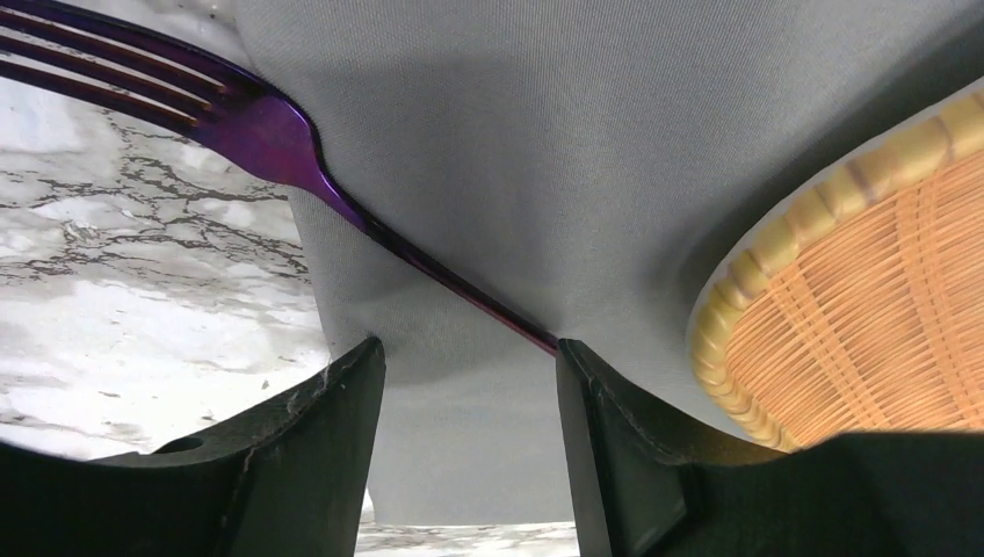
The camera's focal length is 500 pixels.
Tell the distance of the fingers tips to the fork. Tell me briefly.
The fork is 3.5 inches away.

